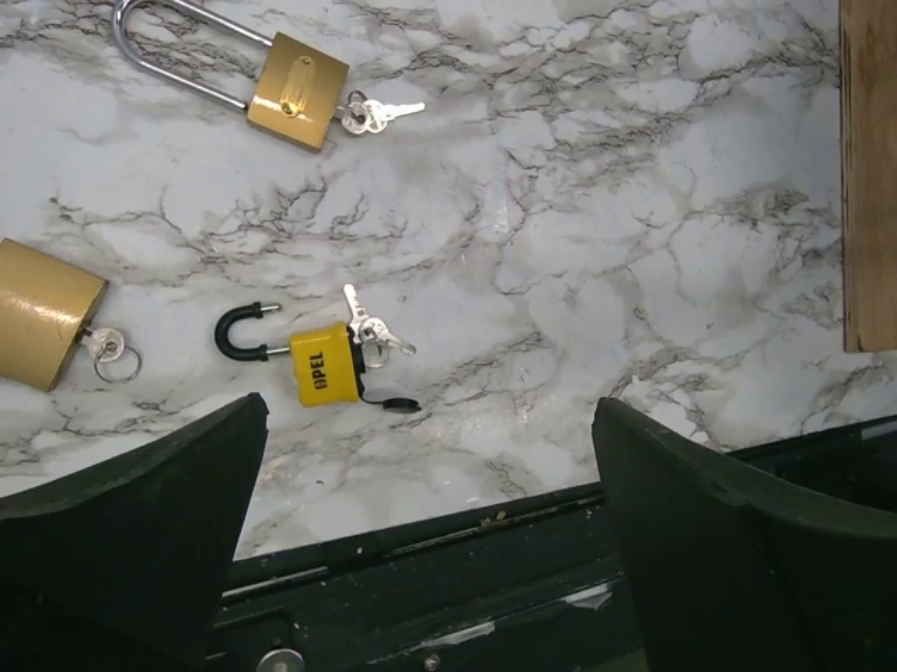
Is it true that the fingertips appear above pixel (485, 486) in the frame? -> yes
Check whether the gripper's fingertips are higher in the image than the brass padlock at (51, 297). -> no
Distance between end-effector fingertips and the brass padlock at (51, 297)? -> 10 inches
